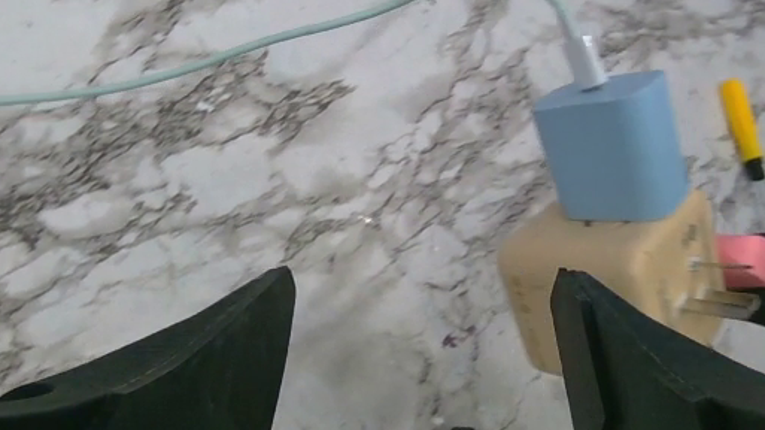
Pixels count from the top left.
Operator: How far forward is the pink plug at (752, 259), measured from the fingertips along where the gripper points?
Robot: 4.3 centimetres
Operator: Relative to the gripper, is the pink plug at (752, 259) on the left?
Robot: no
